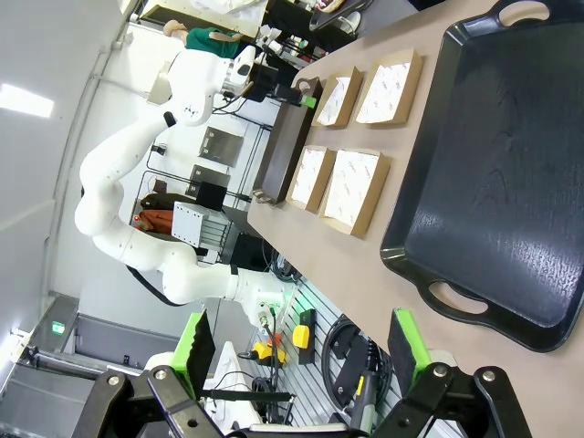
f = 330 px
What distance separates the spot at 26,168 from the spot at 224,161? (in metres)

Approximately 2.50 meters.

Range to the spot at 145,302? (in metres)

Approximately 4.11 meters.

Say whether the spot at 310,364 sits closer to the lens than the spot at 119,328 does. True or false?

True.

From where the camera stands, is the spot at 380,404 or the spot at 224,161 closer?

The nearer one is the spot at 380,404.

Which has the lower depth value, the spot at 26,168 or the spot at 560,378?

That would be the spot at 560,378.

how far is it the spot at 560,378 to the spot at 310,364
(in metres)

About 0.69 meters, straight-line.

